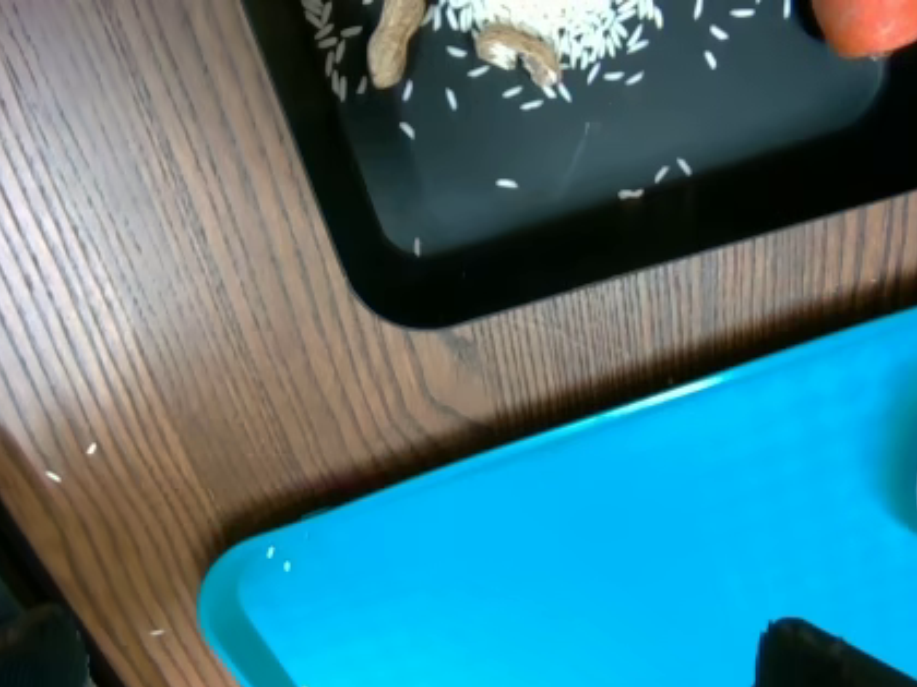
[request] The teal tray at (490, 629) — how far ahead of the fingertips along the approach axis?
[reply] ~178 mm
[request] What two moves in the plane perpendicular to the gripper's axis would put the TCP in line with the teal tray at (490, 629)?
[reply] right: 32 mm / down: 172 mm
